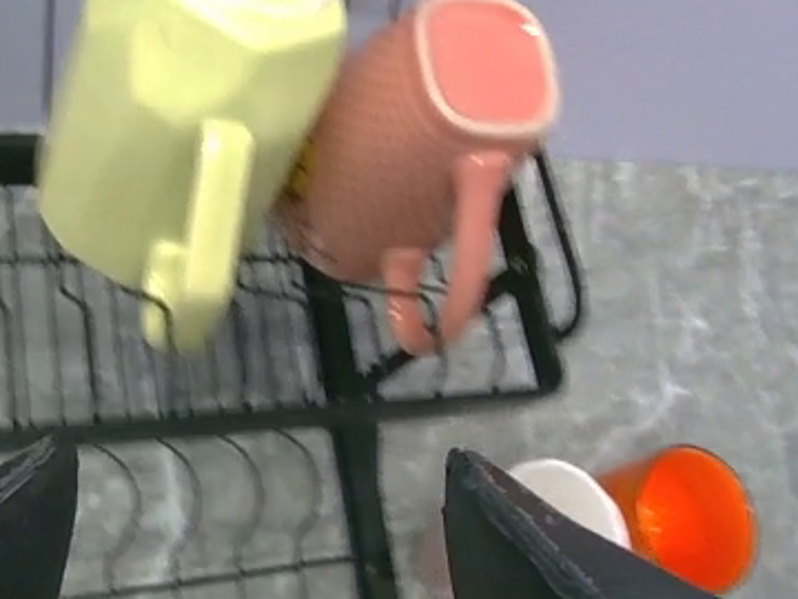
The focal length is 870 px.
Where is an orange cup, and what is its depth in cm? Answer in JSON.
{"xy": [683, 500], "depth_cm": 54.1}
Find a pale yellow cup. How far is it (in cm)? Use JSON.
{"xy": [211, 34], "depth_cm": 22.4}
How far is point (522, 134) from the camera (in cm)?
26.6
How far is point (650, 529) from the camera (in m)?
0.555
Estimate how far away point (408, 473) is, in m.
0.553
